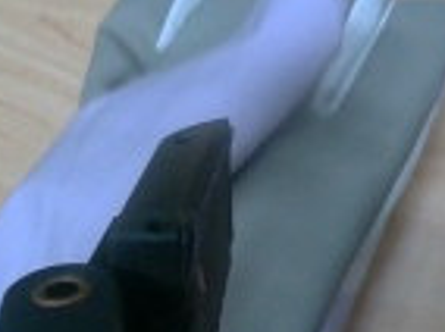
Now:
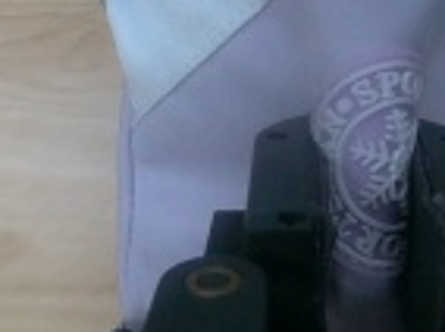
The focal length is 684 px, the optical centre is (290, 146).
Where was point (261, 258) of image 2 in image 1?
on the gripper
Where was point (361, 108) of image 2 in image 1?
out of view
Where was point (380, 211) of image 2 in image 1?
out of view
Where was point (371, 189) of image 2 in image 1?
out of view
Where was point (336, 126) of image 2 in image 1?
out of view
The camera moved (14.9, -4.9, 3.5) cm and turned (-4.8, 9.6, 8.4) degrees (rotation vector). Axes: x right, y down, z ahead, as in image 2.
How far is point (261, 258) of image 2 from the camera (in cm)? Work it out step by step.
In image 1: it moves with the camera, so can't triangulate
Depth by eye ≈ 7.5 cm
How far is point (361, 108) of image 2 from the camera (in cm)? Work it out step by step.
In image 1: out of view, so can't triangulate
Depth by eye ≈ 8.7 cm
